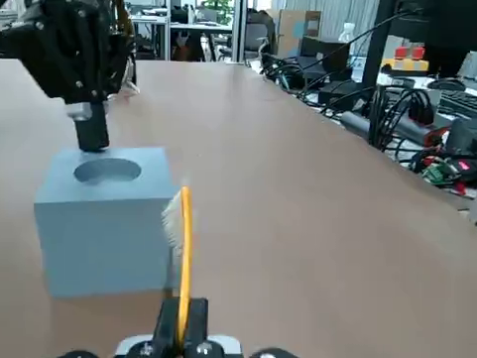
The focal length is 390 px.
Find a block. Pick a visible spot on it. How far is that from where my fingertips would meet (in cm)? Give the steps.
Where the fingertips would meet: pixel (188, 321), depth: about 15.6 cm
Block: pixel (101, 202), depth: about 24.2 cm
Ahead = object depth - fingertip depth = 24.2 - 15.6 = 8.6 cm
Right of the fingertips: about -6.0 cm
Down from the fingertips: about -4.5 cm
Straight-line distance = sqrt(ahead^2 + right^2 + down^2) = sqrt(8.6^2 + (-6.0)^2 + (-4.5)^2) = 11.4 cm
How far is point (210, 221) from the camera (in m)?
0.380
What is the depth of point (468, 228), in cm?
38.9
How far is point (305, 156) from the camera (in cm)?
55.6
